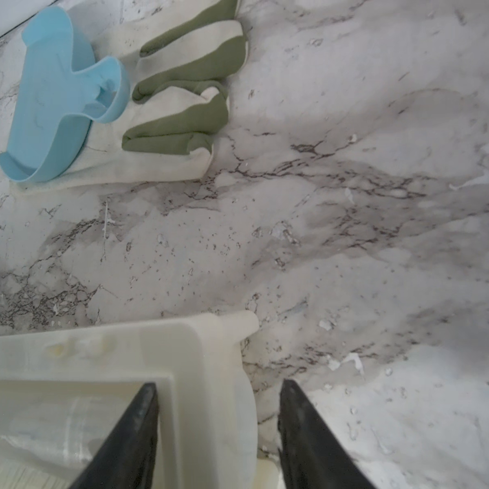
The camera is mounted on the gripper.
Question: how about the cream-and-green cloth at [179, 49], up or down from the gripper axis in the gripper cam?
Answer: Up, in the image.

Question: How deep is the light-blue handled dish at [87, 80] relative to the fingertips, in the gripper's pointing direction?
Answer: I'd say 15.7 centimeters.

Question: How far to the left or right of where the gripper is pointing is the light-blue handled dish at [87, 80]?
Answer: From here, 9.1 centimeters left.

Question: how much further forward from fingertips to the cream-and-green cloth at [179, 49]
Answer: Close to 16.7 centimeters.

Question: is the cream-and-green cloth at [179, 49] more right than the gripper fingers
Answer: no

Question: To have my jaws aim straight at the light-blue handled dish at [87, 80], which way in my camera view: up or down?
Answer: Nudge it up.

